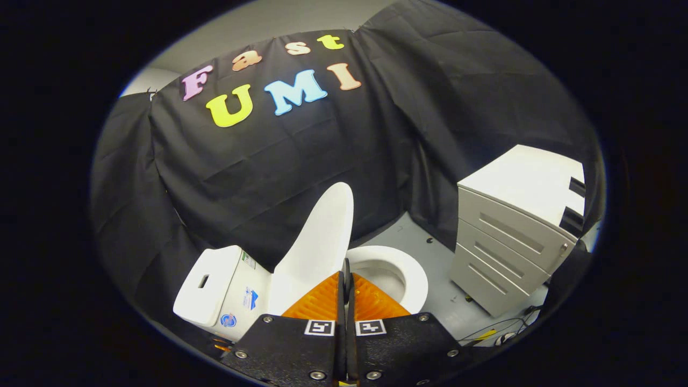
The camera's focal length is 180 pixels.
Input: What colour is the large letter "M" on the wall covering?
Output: Light blue
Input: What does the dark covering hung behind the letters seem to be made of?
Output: Fabric
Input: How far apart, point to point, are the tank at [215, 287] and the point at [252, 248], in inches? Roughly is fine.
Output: 33
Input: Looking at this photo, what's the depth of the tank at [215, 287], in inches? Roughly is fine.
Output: 11
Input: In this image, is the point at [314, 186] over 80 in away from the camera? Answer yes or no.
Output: no
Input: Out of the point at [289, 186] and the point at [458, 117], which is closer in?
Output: point at [458, 117]
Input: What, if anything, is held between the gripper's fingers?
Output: The gripper's fingers are closed together and don't appear to be holding anything.
